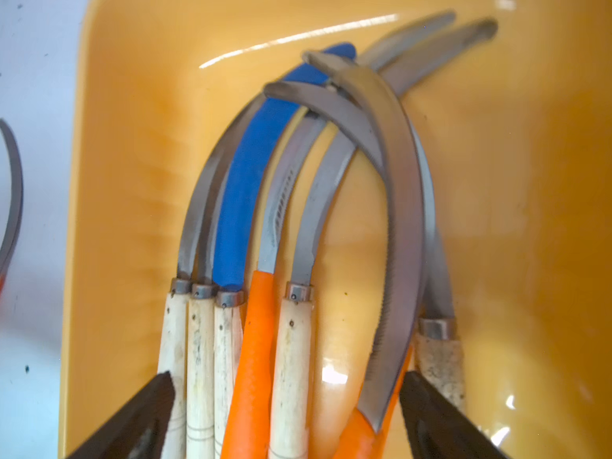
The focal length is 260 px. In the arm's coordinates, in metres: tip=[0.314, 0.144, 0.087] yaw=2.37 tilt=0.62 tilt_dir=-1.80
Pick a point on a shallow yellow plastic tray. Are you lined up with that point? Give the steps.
Shallow yellow plastic tray: pixel (547, 119)
Spot straight below the gripper: (332, 331)
Offset right in the picture: about 0.106 m
Offset up in the picture: about 0.106 m
Picture right, in the arm's axes = (cos(yaw), sin(yaw)) = (cos(2.37), sin(2.37)) = (-0.717, 0.697)
Picture up, in the arm's axes = (-sin(yaw), cos(yaw)) = (-0.697, -0.717)
Move = offset right * picture right + offset up * picture up = 0.106 * (-0.717, 0.697) + 0.106 * (-0.697, -0.717) = (-0.150, -0.002) m
New position = tip + move = (0.314, 0.144) + (-0.150, -0.002) = (0.164, 0.142) m
Distance to move = sqrt((-0.150)^2 + (-0.002)^2) = 0.150 m
Lined up (within 0.02 m)? 0.150 >= 0.02, so no
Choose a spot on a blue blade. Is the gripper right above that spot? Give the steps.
Blue blade: pixel (271, 119)
Spot straight below the gripper: (332, 331)
Offset right in the picture: about -0.037 m
Offset up in the picture: about 0.126 m
Picture right, in the arm's axes = (cos(yaw), sin(yaw)) = (cos(2.37), sin(2.37)) = (-0.717, 0.697)
Picture up, in the arm's axes = (-sin(yaw), cos(yaw)) = (-0.697, -0.717)
Move = offset right * picture right + offset up * picture up = -0.037 * (-0.717, 0.697) + 0.126 * (-0.697, -0.717) = (-0.061, -0.116) m
New position = tip + move = (0.314, 0.144) + (-0.061, -0.116) = (0.253, 0.028) m
Distance to move = sqrt((-0.061)^2 + (-0.116)^2) = 0.131 m
Lined up (within 0.02 m)? 0.131 >= 0.02, so no
